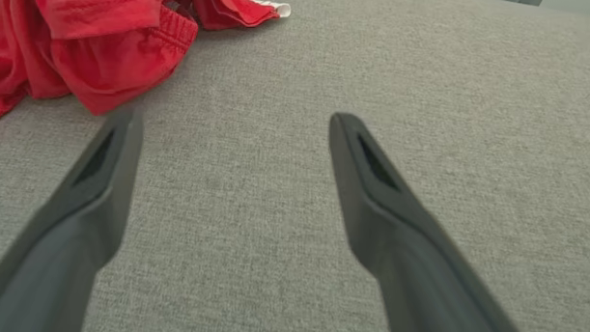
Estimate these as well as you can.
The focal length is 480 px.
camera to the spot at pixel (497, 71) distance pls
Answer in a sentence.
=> I'd say 351 mm.
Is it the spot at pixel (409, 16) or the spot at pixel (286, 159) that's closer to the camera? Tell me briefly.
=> The spot at pixel (286, 159).
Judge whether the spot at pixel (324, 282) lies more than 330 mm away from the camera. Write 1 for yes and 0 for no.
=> 0
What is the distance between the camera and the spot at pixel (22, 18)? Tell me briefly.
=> 215 mm.
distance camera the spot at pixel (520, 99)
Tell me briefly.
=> Looks like 330 mm.
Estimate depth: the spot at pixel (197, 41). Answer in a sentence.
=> The camera is 313 mm from the spot at pixel (197, 41).
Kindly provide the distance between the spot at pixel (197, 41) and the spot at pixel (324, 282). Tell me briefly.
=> Straight line: 185 mm.
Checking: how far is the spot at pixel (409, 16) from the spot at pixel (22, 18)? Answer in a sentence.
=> I'd say 301 mm.
